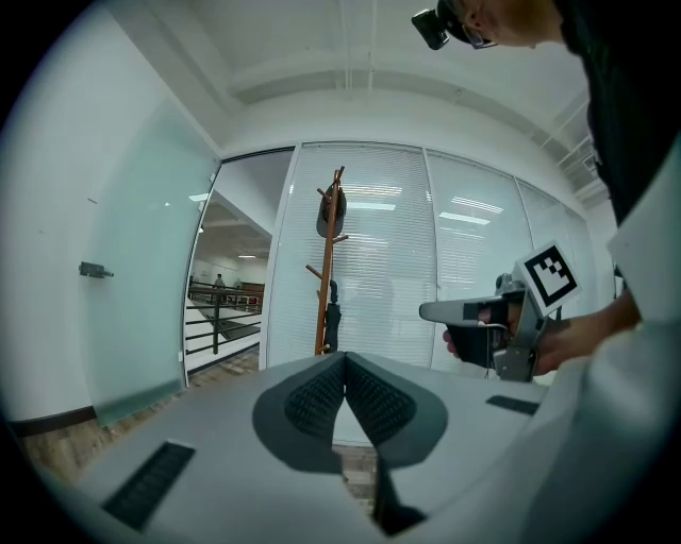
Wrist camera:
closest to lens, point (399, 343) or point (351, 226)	Point (399, 343)
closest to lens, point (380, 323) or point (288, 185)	Point (380, 323)
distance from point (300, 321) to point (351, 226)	0.69 metres
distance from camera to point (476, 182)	1.01 metres
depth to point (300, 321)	0.96 metres
